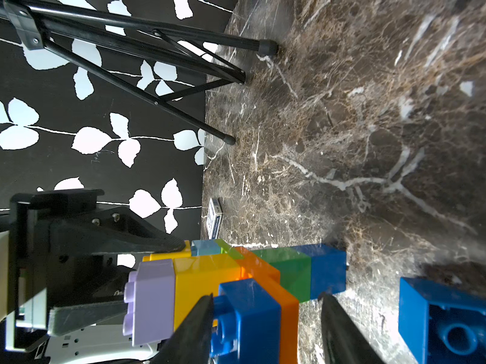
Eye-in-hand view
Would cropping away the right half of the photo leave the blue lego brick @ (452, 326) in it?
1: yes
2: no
2
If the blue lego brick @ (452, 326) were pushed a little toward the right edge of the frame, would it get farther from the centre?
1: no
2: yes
2
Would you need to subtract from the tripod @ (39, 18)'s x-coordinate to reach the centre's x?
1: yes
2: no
2
